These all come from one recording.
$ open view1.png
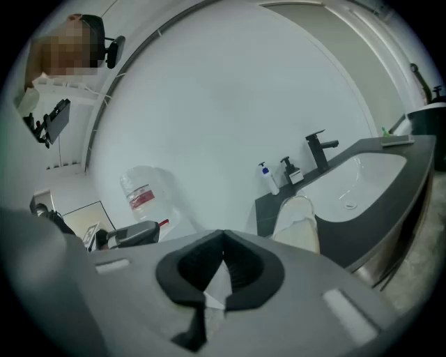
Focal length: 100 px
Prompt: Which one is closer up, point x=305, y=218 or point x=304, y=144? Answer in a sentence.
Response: Measured from the camera, the closer of point x=305, y=218 and point x=304, y=144 is point x=305, y=218.

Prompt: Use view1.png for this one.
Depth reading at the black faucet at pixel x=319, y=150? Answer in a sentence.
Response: The camera sees the black faucet at pixel x=319, y=150 at a depth of 14.9 inches.

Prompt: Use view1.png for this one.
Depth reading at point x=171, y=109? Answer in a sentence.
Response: Point x=171, y=109 has a depth from the camera of 23.5 inches.

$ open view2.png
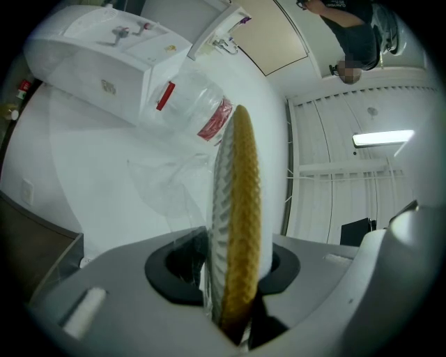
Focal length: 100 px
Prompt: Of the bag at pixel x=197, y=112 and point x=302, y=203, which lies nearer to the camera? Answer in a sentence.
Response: The nearer to the camera, of the bag at pixel x=197, y=112 and point x=302, y=203, is the bag at pixel x=197, y=112.

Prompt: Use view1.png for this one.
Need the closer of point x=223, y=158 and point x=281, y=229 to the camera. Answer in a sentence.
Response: Checking point x=223, y=158 against point x=281, y=229, the one with less depth is point x=281, y=229.

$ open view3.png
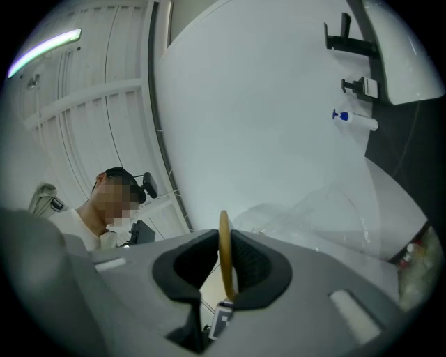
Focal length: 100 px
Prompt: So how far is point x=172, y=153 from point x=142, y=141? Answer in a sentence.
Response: The estimated distance from point x=142, y=141 to point x=172, y=153 is 21.4 inches.

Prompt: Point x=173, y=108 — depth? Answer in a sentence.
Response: Point x=173, y=108 is at a depth of 35.5 inches.

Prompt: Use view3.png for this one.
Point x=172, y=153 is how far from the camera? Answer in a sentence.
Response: Looking through the camera, point x=172, y=153 is about 52.4 inches away.

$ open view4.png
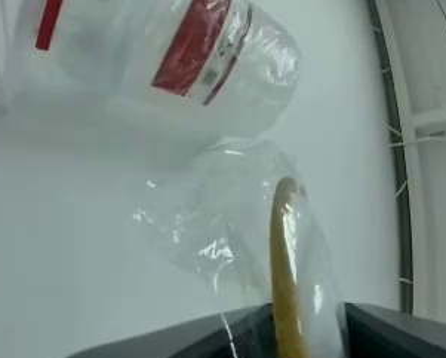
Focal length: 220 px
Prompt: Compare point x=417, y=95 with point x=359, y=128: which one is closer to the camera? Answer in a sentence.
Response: Looking at point x=417, y=95 and point x=359, y=128, the camera sits closer to point x=359, y=128.

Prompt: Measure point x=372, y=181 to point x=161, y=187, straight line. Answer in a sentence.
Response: The real-world distance between point x=372, y=181 and point x=161, y=187 is approximately 43.4 inches.

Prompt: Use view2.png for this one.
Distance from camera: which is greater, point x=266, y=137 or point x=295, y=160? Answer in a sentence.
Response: Given point x=266, y=137 and point x=295, y=160, the farther one from the lens is point x=295, y=160.

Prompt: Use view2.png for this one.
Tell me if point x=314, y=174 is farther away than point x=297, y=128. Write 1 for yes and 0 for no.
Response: 0

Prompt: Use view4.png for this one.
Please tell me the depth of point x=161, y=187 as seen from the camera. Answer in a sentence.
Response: Point x=161, y=187 appears at a camera distance of 18.9 inches.

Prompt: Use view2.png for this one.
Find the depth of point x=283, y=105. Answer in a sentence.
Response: By my estimate, point x=283, y=105 is 78.4 inches from the camera.

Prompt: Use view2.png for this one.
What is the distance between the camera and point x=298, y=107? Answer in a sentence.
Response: The camera depth at point x=298, y=107 is 79.6 inches.

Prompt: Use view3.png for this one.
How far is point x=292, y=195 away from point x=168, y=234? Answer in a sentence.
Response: The segment joining point x=292, y=195 and point x=168, y=234 has a length of 103.8 inches.

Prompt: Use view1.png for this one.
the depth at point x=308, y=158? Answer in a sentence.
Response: From the lens, point x=308, y=158 is about 18.2 inches away.

